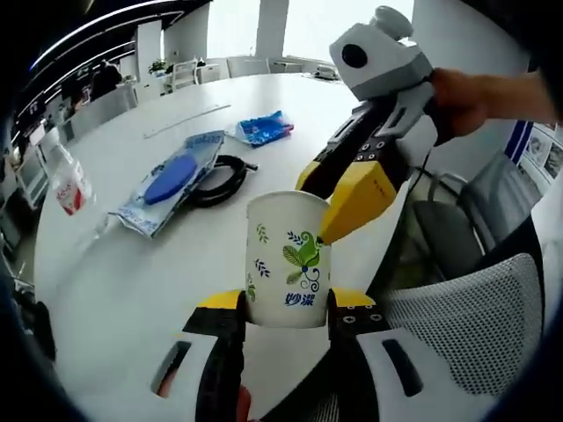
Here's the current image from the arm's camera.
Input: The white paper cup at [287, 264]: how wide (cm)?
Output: 5.0 cm
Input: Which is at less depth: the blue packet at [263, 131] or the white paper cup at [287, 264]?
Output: the white paper cup
